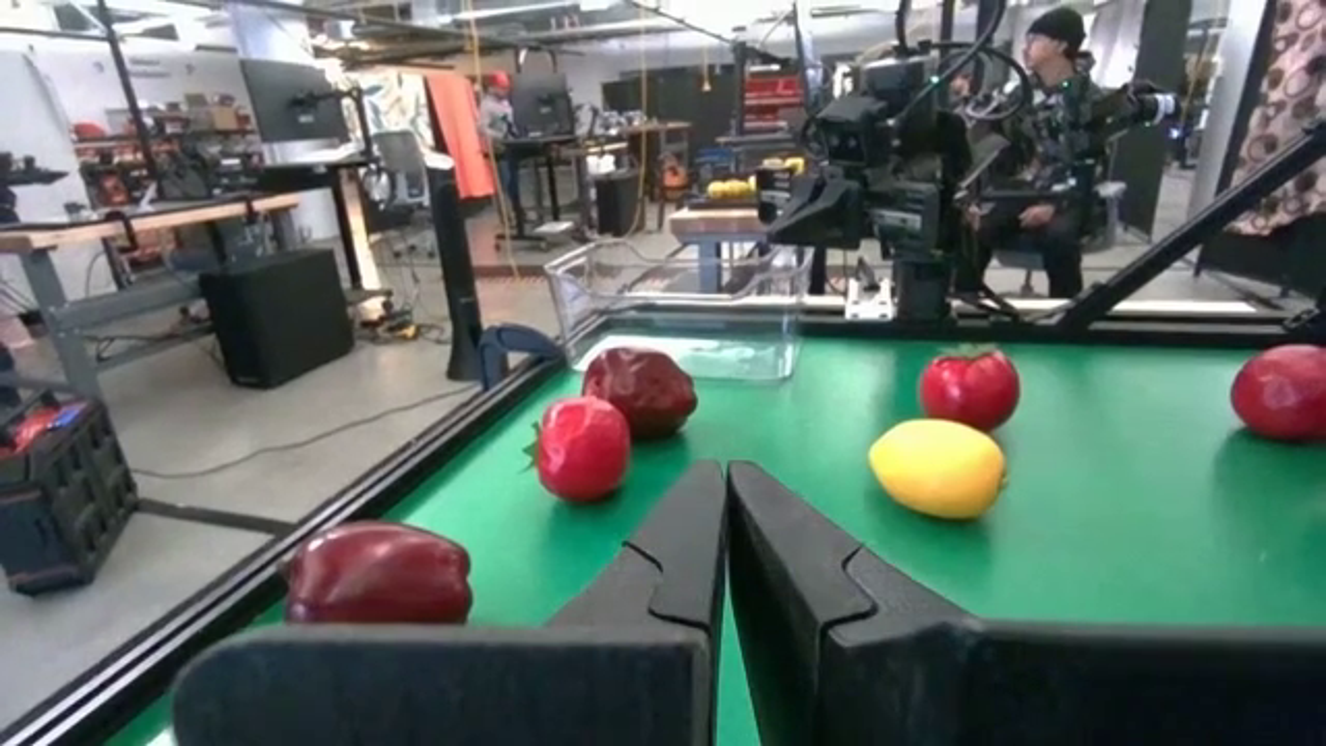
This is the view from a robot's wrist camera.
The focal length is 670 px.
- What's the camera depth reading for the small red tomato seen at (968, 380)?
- I'd estimate 46.9 centimetres.
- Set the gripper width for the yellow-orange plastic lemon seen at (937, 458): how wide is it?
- The yellow-orange plastic lemon seen at (937, 458): about 7.6 centimetres.
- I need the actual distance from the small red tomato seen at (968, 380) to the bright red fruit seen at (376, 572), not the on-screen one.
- Around 39.1 centimetres, point to point.
